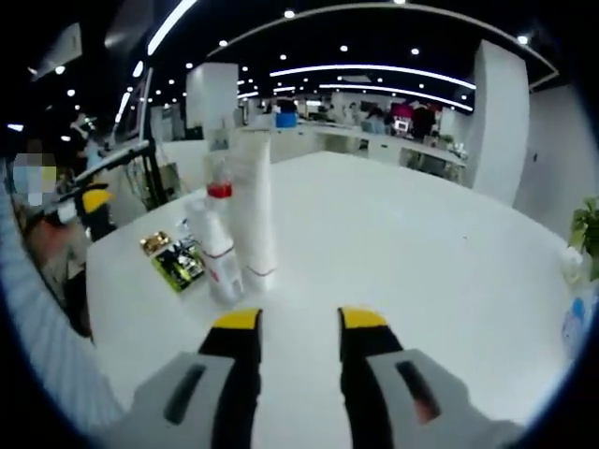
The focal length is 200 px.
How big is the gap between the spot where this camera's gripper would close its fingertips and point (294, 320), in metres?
0.104

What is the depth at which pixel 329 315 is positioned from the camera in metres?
0.218

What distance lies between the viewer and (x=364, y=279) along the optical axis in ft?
0.890

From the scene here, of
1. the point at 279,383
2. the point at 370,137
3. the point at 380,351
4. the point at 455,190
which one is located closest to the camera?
the point at 380,351

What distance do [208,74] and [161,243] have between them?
4.250 meters

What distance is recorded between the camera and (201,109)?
3.075 metres

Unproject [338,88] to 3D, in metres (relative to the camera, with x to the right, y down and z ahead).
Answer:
(0.991, -3.526, 4.147)

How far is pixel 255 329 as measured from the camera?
8.5 cm

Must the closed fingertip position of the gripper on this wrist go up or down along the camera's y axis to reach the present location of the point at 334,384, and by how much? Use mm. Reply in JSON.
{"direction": "down", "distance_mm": 100}

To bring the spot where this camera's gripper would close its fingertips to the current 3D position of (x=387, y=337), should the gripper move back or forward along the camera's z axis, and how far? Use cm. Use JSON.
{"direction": "back", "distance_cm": 5.6}

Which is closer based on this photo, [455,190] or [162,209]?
[162,209]

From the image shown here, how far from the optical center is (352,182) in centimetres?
66.7

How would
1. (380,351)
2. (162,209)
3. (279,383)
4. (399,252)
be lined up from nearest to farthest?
1. (380,351)
2. (279,383)
3. (399,252)
4. (162,209)

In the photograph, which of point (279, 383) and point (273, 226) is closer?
point (279, 383)

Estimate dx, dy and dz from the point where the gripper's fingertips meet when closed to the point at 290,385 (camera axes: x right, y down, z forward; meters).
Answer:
(-0.020, 0.099, 0.013)

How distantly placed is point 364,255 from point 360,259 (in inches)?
0.55

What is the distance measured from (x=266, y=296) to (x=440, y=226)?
0.449 m

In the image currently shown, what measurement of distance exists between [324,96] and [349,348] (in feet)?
18.104

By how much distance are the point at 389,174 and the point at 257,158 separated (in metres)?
0.814

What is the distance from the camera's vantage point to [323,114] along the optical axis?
4.551 m

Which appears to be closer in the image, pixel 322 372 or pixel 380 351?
pixel 380 351

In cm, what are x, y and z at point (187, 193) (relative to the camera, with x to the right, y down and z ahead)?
(-121.6, -33.5, 186.1)

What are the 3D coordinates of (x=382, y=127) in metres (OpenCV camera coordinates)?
(1.370, -1.611, 2.791)

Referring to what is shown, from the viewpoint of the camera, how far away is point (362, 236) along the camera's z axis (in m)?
0.373

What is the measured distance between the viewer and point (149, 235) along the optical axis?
0.348 meters

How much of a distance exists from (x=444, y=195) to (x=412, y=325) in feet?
2.199

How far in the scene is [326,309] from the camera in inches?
8.92
